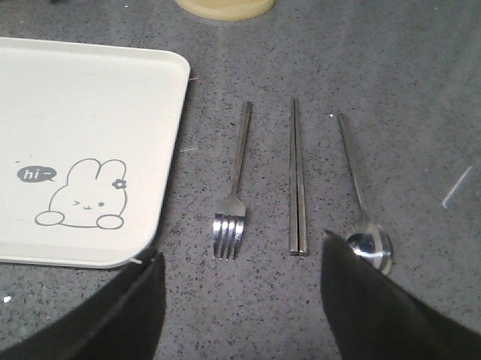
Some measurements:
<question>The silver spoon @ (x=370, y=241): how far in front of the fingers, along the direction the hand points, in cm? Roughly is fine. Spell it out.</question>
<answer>sixteen centimetres</answer>
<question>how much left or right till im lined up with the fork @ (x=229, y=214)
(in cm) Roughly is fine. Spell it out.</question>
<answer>one centimetre left</answer>
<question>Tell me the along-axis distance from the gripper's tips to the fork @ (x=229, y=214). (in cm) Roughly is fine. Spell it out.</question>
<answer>seventeen centimetres</answer>
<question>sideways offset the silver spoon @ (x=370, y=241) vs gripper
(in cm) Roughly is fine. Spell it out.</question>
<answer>ten centimetres right</answer>
